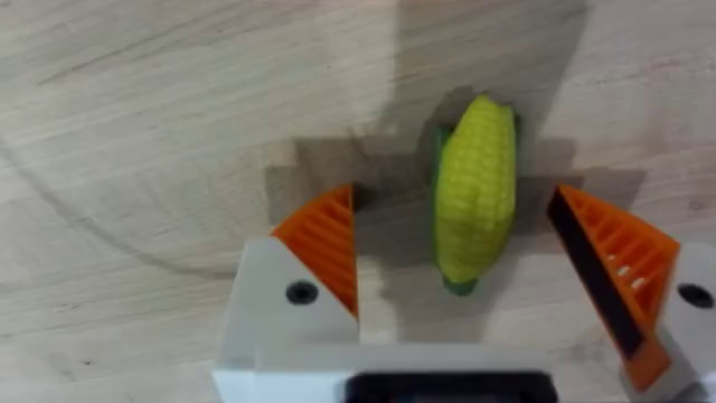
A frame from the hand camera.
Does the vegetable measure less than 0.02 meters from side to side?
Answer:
No
